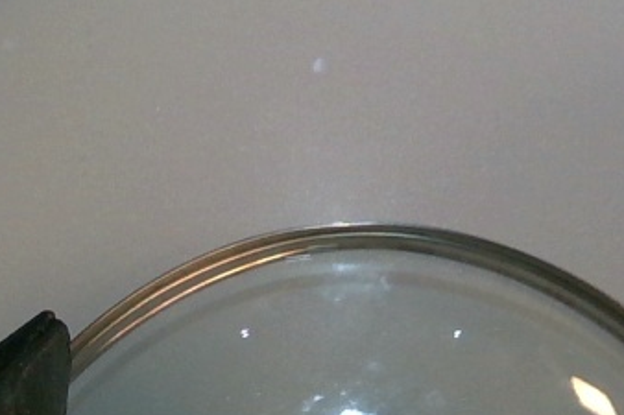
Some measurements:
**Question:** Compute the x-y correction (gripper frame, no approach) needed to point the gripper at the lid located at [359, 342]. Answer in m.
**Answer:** 0.010m to the right, then 0.096m down

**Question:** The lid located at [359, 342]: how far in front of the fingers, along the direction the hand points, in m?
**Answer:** 0.107m

